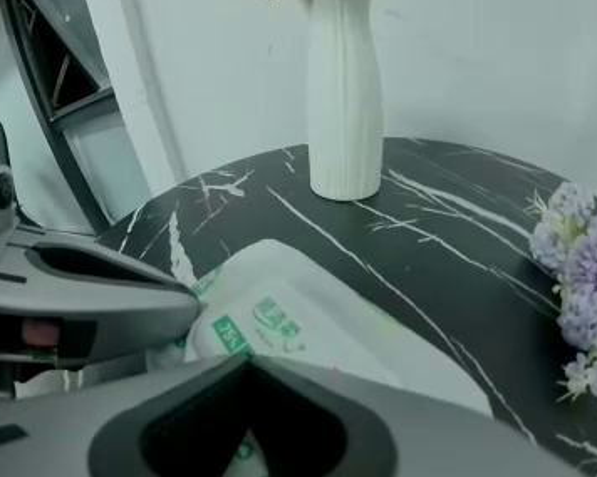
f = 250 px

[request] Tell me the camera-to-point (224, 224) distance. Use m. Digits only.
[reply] 0.296
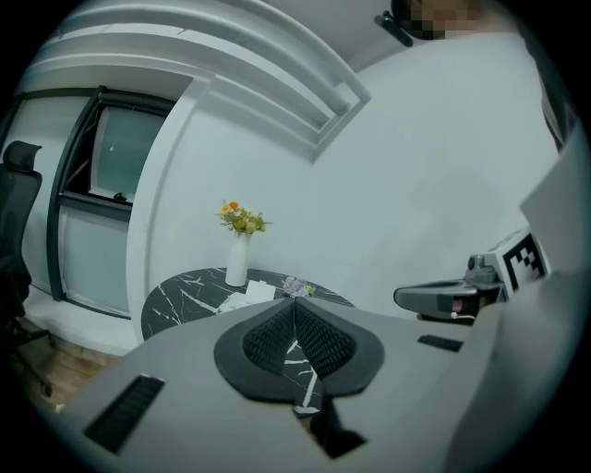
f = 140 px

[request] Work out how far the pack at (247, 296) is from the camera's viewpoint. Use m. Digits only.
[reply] 0.400
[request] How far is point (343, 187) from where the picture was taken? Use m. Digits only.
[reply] 0.805
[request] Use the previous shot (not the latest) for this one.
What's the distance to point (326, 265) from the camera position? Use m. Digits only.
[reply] 0.229
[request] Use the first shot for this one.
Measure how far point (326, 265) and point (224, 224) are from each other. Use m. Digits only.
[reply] 0.139
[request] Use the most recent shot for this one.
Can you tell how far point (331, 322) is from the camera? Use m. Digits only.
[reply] 0.066
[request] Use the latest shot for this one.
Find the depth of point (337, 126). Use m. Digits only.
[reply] 0.920
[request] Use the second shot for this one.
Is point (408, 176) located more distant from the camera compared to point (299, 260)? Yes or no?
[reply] No.
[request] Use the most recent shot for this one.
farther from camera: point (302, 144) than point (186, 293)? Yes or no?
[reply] Yes.
